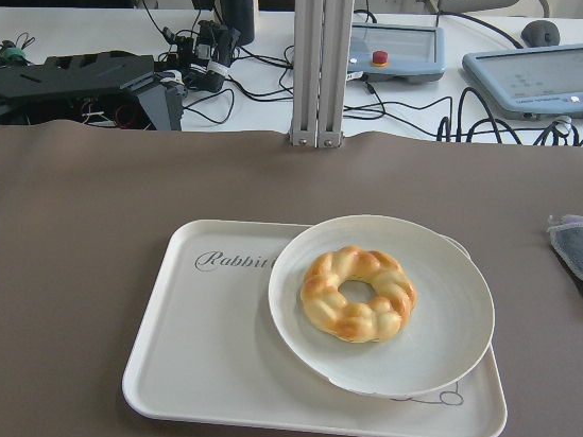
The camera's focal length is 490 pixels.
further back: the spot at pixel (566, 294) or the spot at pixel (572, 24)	The spot at pixel (572, 24)
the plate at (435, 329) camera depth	445 mm
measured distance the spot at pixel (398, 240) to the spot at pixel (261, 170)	199 mm
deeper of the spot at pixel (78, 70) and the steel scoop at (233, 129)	Can't see any steel scoop
